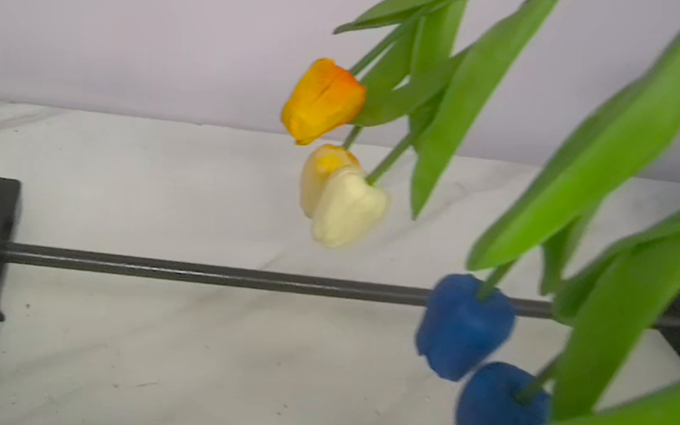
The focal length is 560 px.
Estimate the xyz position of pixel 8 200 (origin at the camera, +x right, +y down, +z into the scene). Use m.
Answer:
(-0.235, -0.006, 0.357)

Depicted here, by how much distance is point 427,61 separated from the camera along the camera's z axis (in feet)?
0.994

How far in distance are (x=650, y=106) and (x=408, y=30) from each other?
4.64 inches

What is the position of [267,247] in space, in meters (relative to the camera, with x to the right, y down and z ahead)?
(-0.062, 0.027, 0.466)

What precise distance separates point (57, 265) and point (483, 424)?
26.8cm

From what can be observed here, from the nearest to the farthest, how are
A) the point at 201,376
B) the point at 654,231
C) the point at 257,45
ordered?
the point at 654,231, the point at 201,376, the point at 257,45

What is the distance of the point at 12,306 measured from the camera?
332 millimetres

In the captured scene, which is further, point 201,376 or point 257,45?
point 257,45

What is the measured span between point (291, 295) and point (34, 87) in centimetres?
31.2

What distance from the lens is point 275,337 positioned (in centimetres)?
40.6

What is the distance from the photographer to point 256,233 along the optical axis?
47.1 cm

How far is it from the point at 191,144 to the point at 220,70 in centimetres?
7.9

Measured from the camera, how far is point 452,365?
0.278 meters

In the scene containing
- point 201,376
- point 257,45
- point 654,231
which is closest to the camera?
point 654,231

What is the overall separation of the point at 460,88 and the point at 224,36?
1.048 feet

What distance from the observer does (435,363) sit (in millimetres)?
280

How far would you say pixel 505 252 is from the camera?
9.08 inches

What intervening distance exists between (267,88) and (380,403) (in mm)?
308

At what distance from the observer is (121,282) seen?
0.382 m

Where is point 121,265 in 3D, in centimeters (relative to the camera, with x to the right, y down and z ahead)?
(-15.5, 3.6, 37.8)

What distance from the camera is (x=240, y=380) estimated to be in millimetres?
371

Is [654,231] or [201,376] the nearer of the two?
[654,231]
